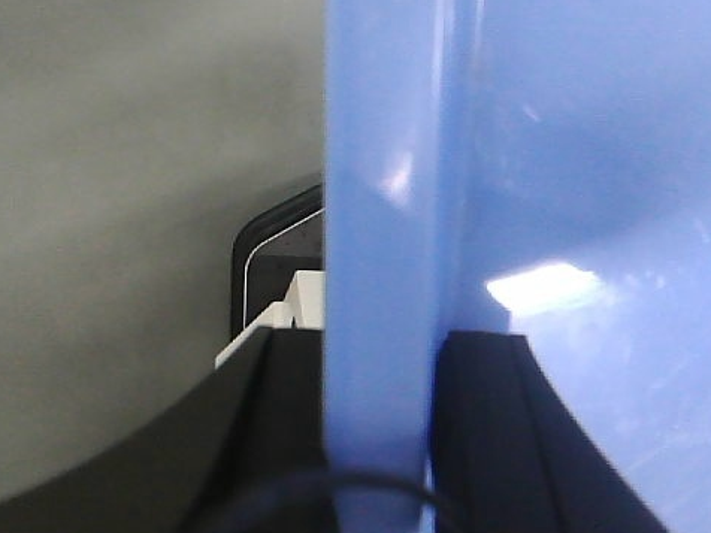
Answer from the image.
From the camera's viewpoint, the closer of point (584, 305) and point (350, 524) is point (350, 524).
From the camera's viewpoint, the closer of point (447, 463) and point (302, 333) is point (447, 463).
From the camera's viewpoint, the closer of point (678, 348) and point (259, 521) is point (259, 521).
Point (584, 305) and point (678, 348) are 2.1 centimeters apart.
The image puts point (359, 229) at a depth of 8.8 centimeters.
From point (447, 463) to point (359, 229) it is 2.9 centimeters.
